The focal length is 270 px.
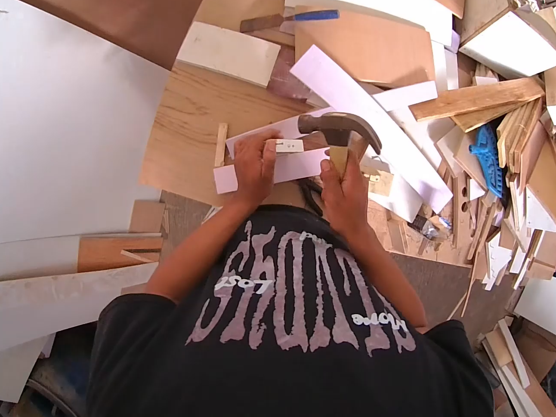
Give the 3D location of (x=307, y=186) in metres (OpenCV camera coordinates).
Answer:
(0.073, -0.055, 0.662)

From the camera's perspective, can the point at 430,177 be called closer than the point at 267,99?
No

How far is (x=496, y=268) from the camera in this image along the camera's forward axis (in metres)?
0.769

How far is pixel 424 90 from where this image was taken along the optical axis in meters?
0.563

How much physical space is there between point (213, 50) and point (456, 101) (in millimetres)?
657

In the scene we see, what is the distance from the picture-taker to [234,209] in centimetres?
47.3

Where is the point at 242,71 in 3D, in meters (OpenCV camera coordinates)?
(-0.084, -0.326, 0.567)

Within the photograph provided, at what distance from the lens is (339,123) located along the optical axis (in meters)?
0.352

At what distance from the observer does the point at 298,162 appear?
61.5 centimetres

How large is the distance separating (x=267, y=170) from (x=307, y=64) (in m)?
0.261

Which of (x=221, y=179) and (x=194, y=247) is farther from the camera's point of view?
(x=221, y=179)

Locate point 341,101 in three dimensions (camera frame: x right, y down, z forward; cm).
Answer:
(14.6, -24.1, 55.4)

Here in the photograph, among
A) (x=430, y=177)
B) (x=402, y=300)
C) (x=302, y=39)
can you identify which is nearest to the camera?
(x=402, y=300)

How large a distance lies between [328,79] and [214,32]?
30.7 cm

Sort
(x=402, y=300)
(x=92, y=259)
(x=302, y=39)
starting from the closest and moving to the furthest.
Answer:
1. (x=402, y=300)
2. (x=302, y=39)
3. (x=92, y=259)

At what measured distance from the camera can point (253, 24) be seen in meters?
0.529

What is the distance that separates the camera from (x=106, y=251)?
1072 millimetres

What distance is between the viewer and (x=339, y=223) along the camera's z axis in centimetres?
39.9

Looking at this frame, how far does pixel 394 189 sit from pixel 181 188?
55.5cm

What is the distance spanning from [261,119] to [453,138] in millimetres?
549

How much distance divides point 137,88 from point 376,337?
1240mm

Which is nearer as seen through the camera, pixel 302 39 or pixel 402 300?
pixel 402 300

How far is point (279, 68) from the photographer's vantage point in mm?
554
